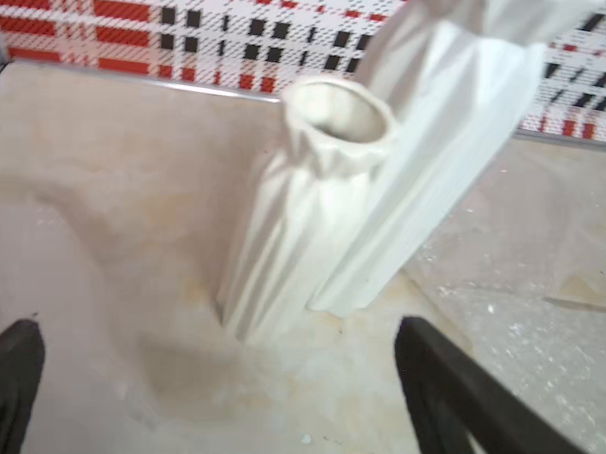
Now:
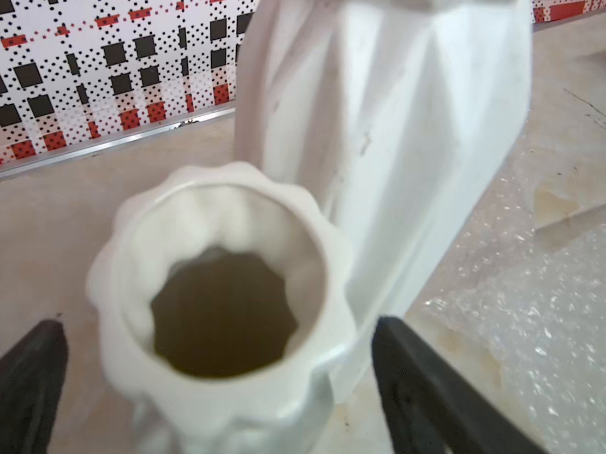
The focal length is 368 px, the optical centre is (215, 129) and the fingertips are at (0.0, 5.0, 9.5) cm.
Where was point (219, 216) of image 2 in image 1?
[336, 108]
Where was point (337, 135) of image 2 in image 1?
[414, 82]
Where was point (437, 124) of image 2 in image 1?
[468, 92]
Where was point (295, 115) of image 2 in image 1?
[395, 70]
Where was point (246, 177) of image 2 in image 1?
[359, 89]
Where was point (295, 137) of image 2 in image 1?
[390, 83]
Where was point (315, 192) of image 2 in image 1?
[392, 109]
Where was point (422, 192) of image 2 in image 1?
[447, 127]
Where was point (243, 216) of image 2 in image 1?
[348, 112]
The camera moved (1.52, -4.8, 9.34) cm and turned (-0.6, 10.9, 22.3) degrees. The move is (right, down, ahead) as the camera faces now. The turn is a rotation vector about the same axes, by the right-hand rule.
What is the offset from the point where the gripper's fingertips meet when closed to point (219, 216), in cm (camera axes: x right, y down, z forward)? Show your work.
Match in image 1: (336, 108)
Lens distortion: small
With the camera's turn undone = (336, 108) rotated by (0.6, -10.9, -22.3) degrees = (247, 76)
Disparity in y = 76 - 216 = -140 px
Pixels from centre = 76 - 129 = -53 px
Depth = (focal length · move down - pixels from centre · move ahead) / disparity = (368 · (-4.8) - (-53) · 9.34) / (-140) = (-1766.4 - (-495.02)) / (-140) = -1271.38 / (-140) = 9.1 cm
Right of the camera ≈ 0.1 cm
Down from the camera ≈ 2.0 cm
Offset = (right, down, depth) - fingertips = (0.1, 2.0, 9.1) - (0.0, 5.0, 9.5) = (0.1, -3.0, -0.4) cm
Is that point where the fingertips would close? no
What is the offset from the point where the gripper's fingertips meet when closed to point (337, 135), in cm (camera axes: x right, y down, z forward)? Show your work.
Match in image 1: (414, 82)
Lens distortion: small
With the camera's turn undone = (414, 82) rotated by (0.6, -10.9, -22.3) degrees = (303, 28)
Disparity in y = 28 - 135 = -107 px
Pixels from centre = 28 - 129 = -101 px
Depth = (focal length · move down - pixels from centre · move ahead) / disparity = (368 · (-4.8) - (-101) · 9.34) / (-107) = (-1766.4 - (-943.34)) / (-107) = -823.06 / (-107) = 7.7 cm
Right of the camera = (x - centre x) · depth / focal length = (337 - 215) · 7.7 / 368 = 2.6 cm
Down from the camera = (y - centre y) · depth / focal length = (135 - 129) · 7.7 / 368 = 0.1 cm
Offset = (right, down, depth) - fingertips = (2.6, 0.1, 7.7) - (0.0, 5.0, 9.5) = (2.6, -4.9, -1.8) cm
Is that point where the fingertips would close? no
